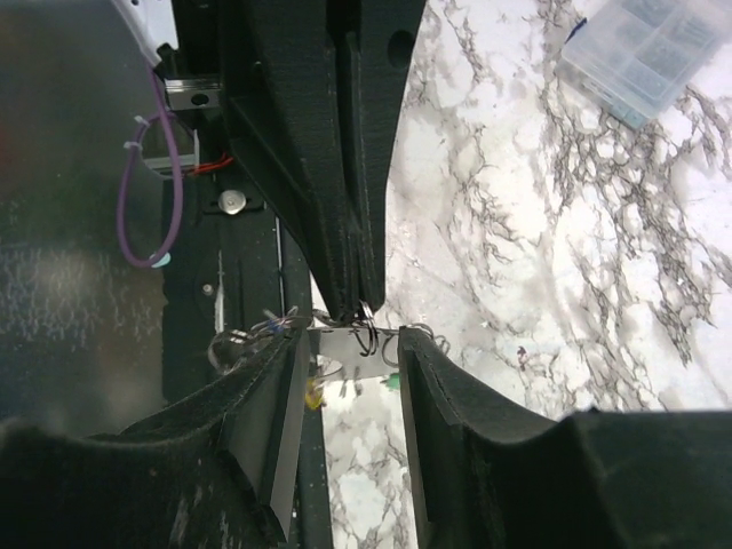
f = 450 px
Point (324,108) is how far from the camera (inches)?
Roughly 4.6 inches.
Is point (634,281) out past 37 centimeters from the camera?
Yep.
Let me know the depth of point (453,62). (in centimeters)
55.9 centimeters, roughly.
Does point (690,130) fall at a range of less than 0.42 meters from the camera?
Nope.
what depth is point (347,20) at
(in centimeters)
About 11.2 centimeters.
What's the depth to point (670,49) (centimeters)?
About 52.6 centimeters.
